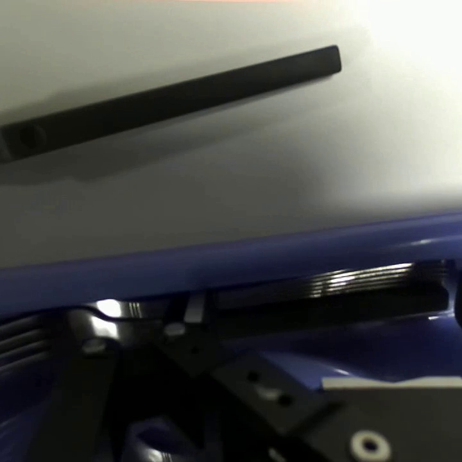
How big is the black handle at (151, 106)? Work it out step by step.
Physical size ≈ 11.6 cm
Endpoints: (6, 143), (340, 60)
Size in the image = √((340 − 6)² + (143 − 60)²) = 344 px
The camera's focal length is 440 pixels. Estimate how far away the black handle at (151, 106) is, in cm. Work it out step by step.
Depth = focal length × physical size ÷ size in the image = 440 × 11.6 ÷ 344 = 14.8 cm
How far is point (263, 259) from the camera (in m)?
0.129
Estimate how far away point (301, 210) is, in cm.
16.9
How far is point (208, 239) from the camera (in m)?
0.172
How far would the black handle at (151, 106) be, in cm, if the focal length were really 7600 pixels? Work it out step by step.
Depth = focal length × physical size ÷ size in the image = 7600 × 11.6 ÷ 344 = 256.3 cm
